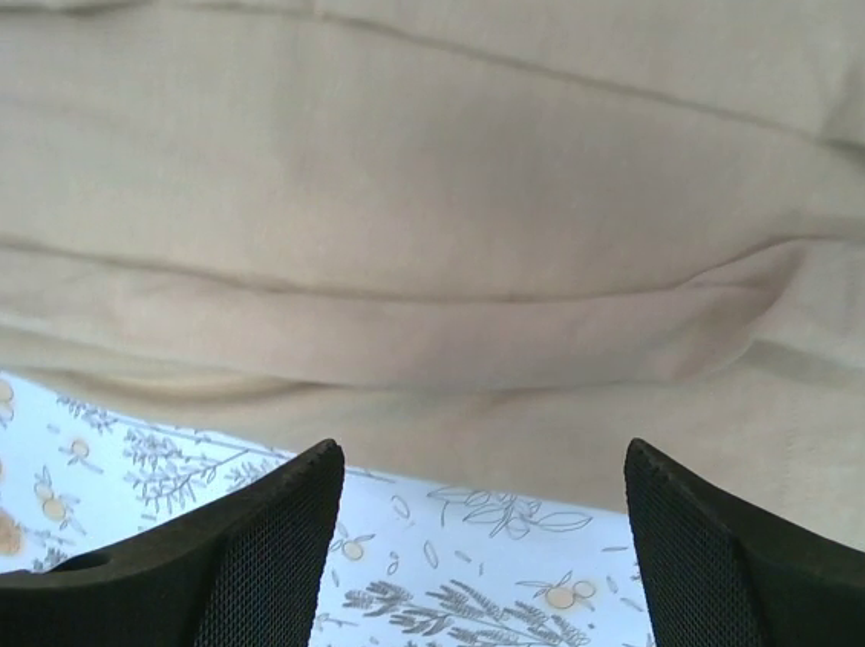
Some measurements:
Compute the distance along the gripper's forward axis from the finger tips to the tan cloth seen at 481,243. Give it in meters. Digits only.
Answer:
0.081
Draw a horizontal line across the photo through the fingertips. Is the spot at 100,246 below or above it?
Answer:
above
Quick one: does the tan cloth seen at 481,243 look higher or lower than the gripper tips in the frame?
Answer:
higher
